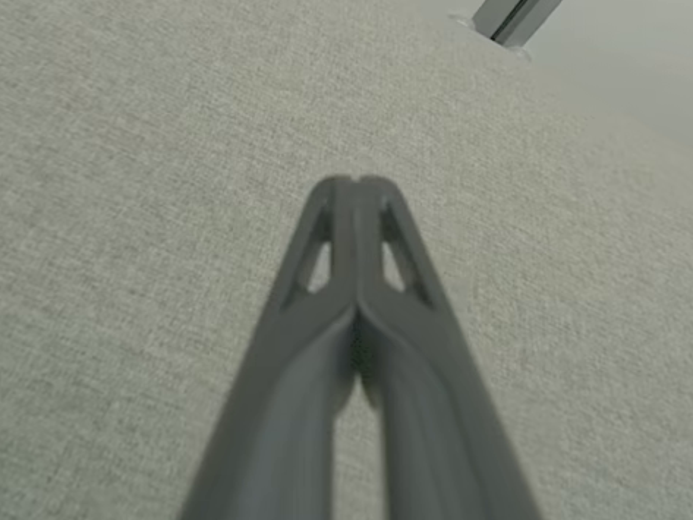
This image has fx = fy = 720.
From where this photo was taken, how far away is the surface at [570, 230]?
About 31.6 cm
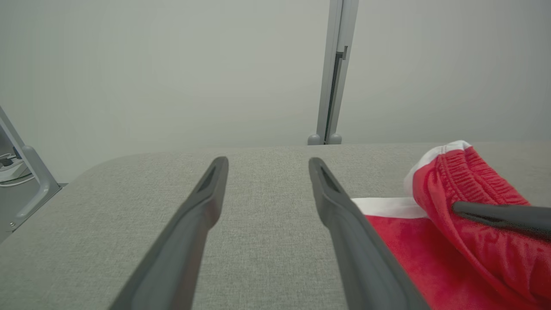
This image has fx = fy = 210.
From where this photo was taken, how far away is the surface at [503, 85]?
About 58.8 cm
